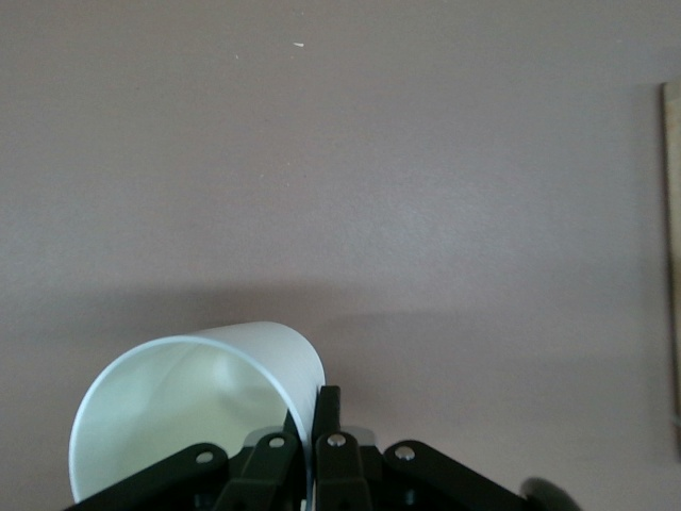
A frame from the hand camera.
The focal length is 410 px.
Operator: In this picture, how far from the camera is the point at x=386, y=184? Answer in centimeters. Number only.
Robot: 25.2
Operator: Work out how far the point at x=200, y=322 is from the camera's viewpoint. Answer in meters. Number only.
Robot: 0.249
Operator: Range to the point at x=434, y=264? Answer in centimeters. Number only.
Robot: 25.1
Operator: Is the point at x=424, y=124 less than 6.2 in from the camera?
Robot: nope
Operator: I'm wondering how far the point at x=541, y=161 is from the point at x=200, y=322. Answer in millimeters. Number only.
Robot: 231
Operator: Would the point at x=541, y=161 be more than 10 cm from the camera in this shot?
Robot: yep
